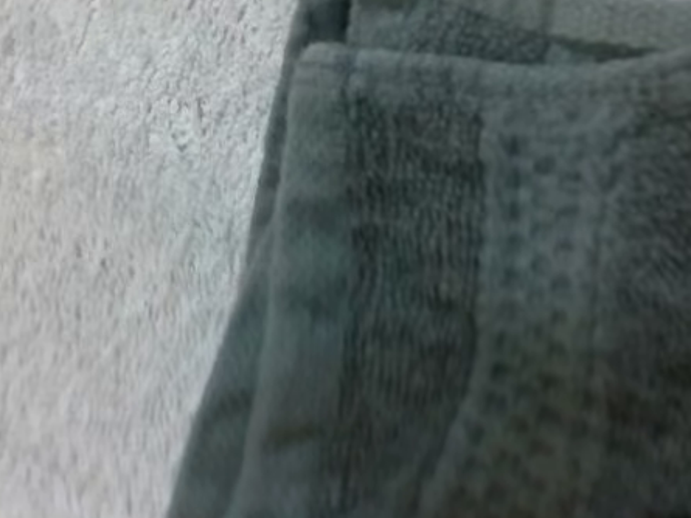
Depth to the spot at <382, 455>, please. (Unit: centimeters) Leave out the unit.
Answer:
18
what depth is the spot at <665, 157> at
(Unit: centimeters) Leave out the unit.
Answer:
16
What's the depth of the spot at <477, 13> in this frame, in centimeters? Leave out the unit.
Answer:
18
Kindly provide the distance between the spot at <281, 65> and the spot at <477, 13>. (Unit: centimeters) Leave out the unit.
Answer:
4
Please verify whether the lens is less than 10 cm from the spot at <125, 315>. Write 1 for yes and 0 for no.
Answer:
0
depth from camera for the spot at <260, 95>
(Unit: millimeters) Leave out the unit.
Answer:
205
